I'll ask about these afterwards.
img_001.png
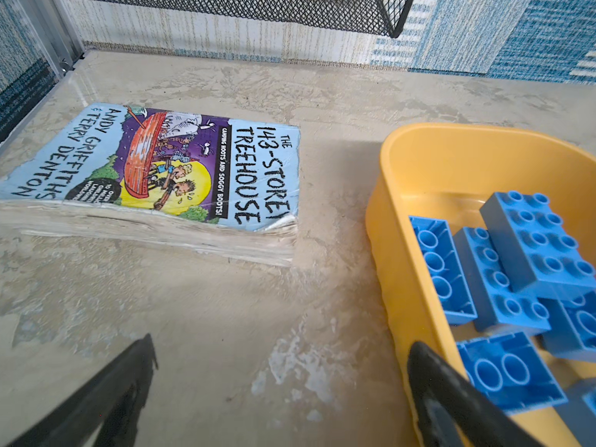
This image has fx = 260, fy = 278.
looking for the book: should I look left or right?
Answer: Left
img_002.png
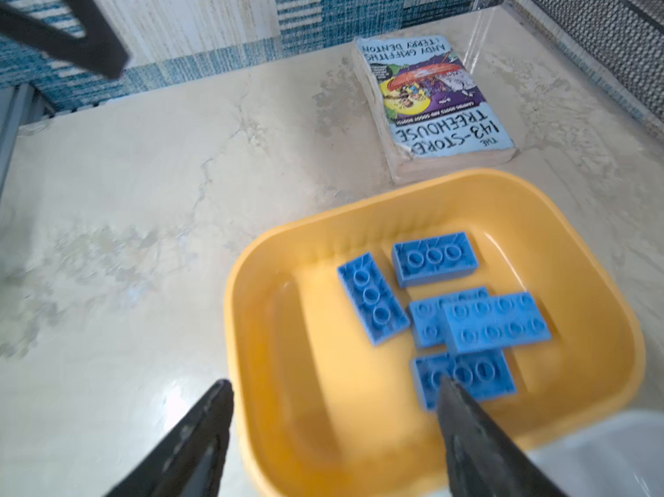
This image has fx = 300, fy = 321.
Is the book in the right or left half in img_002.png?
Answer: Right
